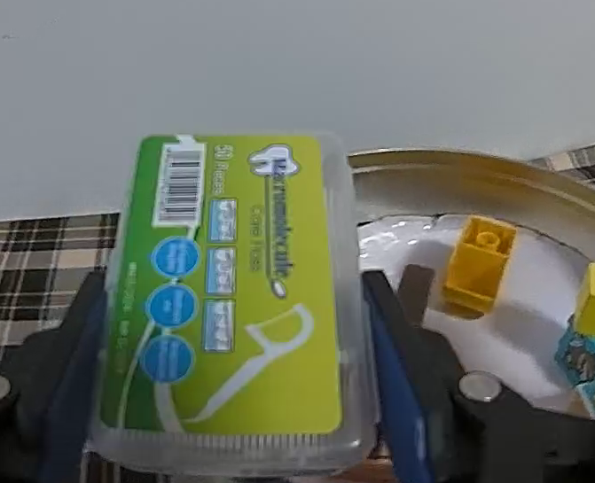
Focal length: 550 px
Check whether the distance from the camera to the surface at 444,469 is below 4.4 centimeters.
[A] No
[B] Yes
[A] No
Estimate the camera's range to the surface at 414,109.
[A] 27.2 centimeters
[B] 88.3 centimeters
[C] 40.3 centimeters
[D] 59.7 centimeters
[C] 40.3 centimeters
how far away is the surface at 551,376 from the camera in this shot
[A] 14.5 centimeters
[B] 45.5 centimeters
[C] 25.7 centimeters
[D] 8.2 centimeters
[C] 25.7 centimeters
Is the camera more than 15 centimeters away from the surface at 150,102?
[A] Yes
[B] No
[A] Yes
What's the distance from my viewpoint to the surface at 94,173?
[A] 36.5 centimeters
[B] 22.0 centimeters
[A] 36.5 centimeters
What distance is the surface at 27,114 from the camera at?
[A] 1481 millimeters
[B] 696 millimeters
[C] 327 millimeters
[C] 327 millimeters
